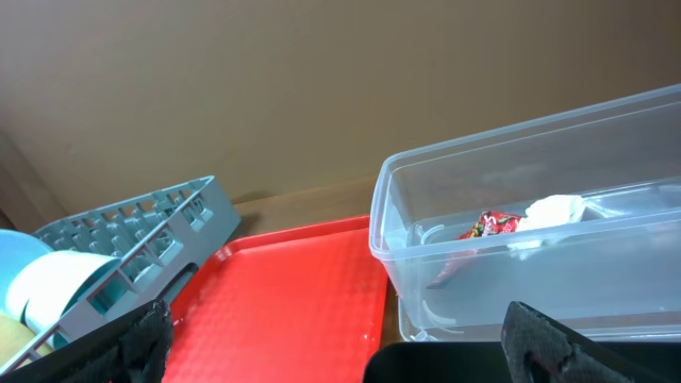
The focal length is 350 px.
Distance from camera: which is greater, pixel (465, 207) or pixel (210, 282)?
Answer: Pixel (210, 282).
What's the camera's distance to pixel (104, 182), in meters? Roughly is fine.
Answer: Approximately 0.83 metres.
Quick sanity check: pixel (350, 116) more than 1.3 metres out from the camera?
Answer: No.
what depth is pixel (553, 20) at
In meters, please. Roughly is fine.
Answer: Approximately 0.46 metres.
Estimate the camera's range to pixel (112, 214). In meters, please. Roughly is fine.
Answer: Approximately 0.72 metres.
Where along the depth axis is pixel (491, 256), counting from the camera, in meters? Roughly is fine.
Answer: Approximately 0.24 metres.
